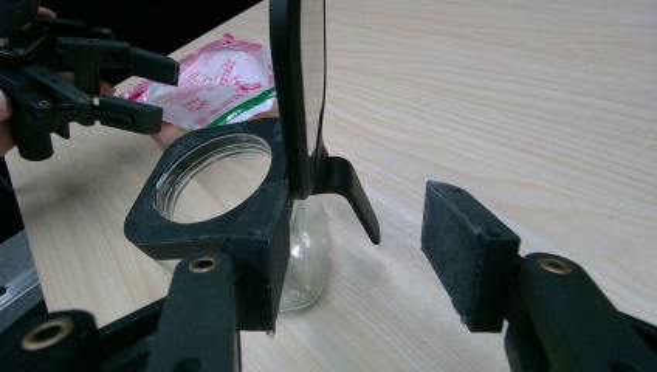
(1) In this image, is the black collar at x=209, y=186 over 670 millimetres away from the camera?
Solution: no
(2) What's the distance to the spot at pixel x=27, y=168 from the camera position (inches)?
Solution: 14.7 inches
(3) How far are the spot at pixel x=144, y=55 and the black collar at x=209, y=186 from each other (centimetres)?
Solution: 13.0 centimetres
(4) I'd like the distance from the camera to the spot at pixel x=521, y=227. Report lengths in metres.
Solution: 0.189 metres
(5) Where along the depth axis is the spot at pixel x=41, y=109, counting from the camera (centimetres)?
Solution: 22.0 centimetres
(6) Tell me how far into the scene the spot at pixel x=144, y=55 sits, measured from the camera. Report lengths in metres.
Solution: 0.288 metres
